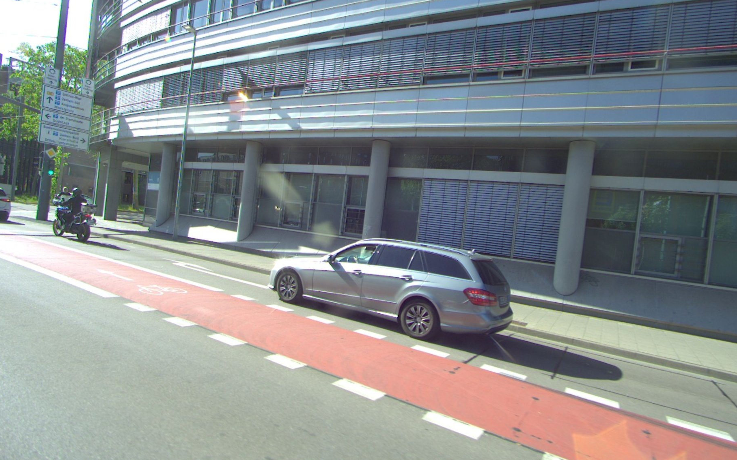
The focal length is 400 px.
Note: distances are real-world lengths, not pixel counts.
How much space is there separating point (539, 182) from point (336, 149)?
7277 mm

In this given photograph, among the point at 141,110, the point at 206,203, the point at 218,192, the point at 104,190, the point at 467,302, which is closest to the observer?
the point at 467,302

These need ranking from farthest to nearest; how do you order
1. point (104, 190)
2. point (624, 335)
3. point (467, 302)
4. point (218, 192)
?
point (104, 190) → point (218, 192) → point (624, 335) → point (467, 302)

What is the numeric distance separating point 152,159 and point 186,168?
6412 mm

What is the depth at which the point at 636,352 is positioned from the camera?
713cm

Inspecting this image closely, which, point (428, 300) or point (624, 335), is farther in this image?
point (624, 335)

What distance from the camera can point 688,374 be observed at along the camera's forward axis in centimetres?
649

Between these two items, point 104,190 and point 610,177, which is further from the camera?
point 104,190

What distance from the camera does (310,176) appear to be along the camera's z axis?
15938 mm

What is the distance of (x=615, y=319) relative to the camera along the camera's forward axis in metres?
9.76

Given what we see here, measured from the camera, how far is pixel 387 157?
13262 mm

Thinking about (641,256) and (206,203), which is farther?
(206,203)

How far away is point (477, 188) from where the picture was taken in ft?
40.2

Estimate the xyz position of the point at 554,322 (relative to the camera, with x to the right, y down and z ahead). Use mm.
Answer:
(4114, 1976, 8823)

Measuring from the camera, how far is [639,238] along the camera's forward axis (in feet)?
33.9

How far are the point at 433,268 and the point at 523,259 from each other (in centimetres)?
617

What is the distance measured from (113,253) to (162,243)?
385cm

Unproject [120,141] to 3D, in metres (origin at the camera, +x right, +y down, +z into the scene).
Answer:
(-13.27, -4.57, 21.61)

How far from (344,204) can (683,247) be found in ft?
32.9

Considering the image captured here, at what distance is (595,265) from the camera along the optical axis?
10857 mm

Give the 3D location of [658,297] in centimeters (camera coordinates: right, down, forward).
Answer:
(709, 159, 973)

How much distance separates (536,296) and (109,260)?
443 inches

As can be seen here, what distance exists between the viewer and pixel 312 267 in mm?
7710
